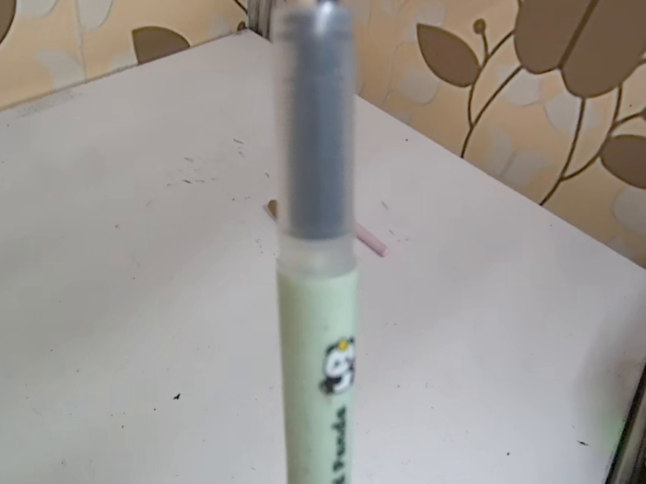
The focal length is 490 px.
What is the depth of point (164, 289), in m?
0.435
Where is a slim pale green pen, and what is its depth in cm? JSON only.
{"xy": [314, 41], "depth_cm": 5.4}
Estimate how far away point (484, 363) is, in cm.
45.0
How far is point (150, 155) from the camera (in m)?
0.547
